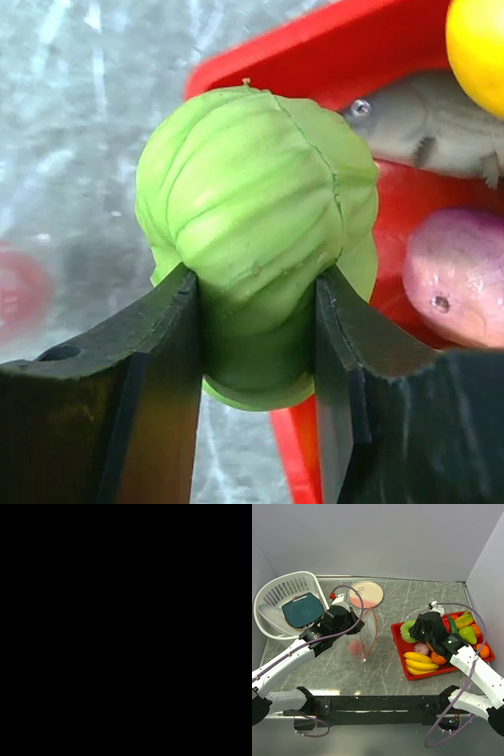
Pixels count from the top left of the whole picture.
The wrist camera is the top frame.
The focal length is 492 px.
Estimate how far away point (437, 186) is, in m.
0.296
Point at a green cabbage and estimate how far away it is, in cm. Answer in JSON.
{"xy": [257, 194], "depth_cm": 11.7}
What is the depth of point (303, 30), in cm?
25.3
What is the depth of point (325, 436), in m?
0.099
